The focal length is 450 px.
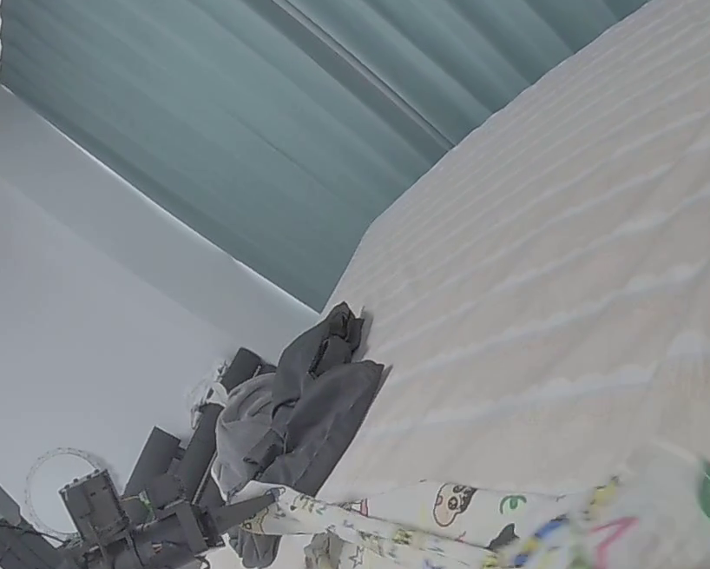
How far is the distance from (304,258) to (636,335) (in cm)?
250.7

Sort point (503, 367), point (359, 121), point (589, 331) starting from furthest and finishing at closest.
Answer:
point (359, 121) > point (503, 367) > point (589, 331)

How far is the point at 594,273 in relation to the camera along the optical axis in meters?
0.341

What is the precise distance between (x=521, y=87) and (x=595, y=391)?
1464 millimetres

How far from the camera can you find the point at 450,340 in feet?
1.683

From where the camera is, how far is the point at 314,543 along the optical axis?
1.581 ft

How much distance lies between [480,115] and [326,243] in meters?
1.167

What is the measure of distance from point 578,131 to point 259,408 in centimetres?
84.2

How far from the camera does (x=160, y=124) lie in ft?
7.780

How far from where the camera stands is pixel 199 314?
2.844 m

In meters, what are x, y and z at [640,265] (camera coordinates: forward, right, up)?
(0.292, 0.206, 0.022)

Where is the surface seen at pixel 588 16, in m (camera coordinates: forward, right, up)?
(1.174, 0.616, 0.845)

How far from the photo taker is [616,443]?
0.698 feet

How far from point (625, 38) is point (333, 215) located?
1711 millimetres

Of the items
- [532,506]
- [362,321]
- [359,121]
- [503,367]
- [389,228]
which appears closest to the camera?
[532,506]

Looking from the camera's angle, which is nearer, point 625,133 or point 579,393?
point 579,393

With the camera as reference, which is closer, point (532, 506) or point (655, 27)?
point (532, 506)

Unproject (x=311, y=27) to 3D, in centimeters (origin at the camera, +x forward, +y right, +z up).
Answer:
(164.0, -21.0, 91.8)

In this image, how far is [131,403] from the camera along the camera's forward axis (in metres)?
2.683

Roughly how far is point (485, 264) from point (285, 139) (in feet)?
5.614

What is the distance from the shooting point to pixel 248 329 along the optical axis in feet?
9.591

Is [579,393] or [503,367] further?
[503,367]

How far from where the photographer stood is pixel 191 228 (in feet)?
9.689
